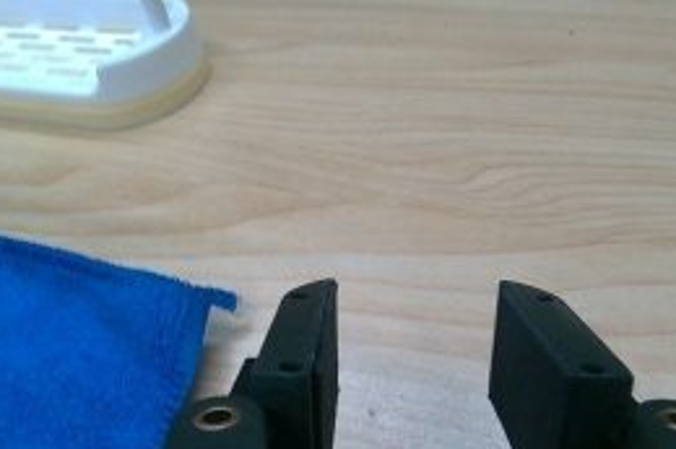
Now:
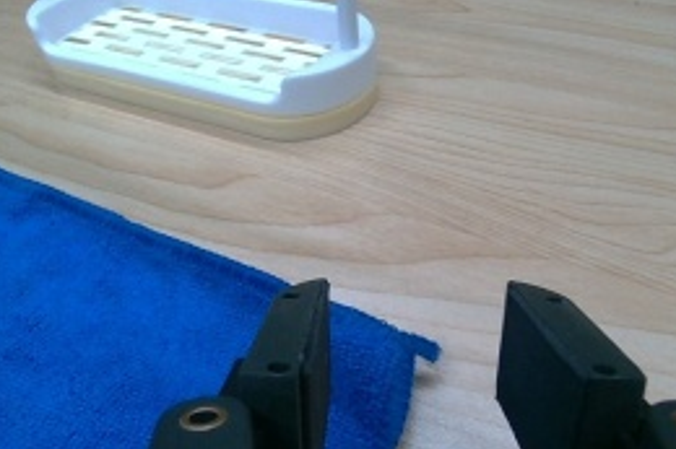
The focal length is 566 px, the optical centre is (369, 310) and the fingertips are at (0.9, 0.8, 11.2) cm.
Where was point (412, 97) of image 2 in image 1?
[242, 72]
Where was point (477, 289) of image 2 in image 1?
[288, 241]
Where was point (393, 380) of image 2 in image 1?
[188, 332]
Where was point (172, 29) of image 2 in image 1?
[6, 37]
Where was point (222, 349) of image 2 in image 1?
[41, 330]
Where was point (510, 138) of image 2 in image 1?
[332, 97]
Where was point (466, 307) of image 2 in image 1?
[277, 259]
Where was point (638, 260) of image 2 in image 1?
[442, 192]
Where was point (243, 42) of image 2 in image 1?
[74, 40]
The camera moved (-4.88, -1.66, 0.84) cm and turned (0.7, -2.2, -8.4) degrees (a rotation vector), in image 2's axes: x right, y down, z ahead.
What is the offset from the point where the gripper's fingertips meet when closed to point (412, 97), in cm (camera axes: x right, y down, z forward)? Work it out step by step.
Same point in image 1: (242, 72)
Lens distortion: small
Without the rotation = (242, 72) rotated by (-0.7, 2.2, 8.4) degrees = (300, 67)
Shift in x = 300 - 412 = -112 px
Pixels from centre = 300 - 369 = -69 px
Depth = (focal length * move right - pixels from centre * move ahead) / shift = (566 * (-4.88) - (-69) * 0.84) / (-112) = (-2762.08 - (-57.96)) / (-112) = -2704.12 / (-112) = 24.1 cm
Right of the camera = (x - centre x) * depth / focal length = (412 - 369) * 24.1 / 566 = 1.8 cm
Down from the camera = (y - centre y) * depth / focal length = (97 - 310) * 24.1 / 566 = -9.1 cm
Offset = (right, down, depth) - fingertips = (1.8, -9.1, 24.1) - (0.9, 0.8, 11.2) = (0.9, -9.9, 12.9) cm
Is that point where the fingertips would close? no
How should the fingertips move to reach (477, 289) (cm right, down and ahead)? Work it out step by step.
Same point in image 1: (288, 241)
Lens distortion: small
Without the rotation = (288, 241) rotated by (-0.7, 2.2, 8.4) degrees = (320, 239)
Shift in x = 320 - 477 = -157 px
Pixels from centre = 320 - 369 = -49 px
Depth = (focal length * move right - pixels from centre * move ahead) / shift = (566 * (-4.88) - (-49) * 0.84) / (-157) = (-2762.08 - (-41.16)) / (-157) = -2720.92 / (-157) = 17.3 cm
Right of the camera = (x - centre x) * depth / focal length = (477 - 369) * 17.3 / 566 = 3.3 cm
Down from the camera = (y - centre y) * depth / focal length = (289 - 310) * 17.3 / 566 = -0.6 cm
Offset = (right, down, depth) - fingertips = (3.3, -0.6, 17.3) - (0.9, 0.8, 11.2) = (2.4, -1.4, 6.1) cm
Is that point where the fingertips would close? no
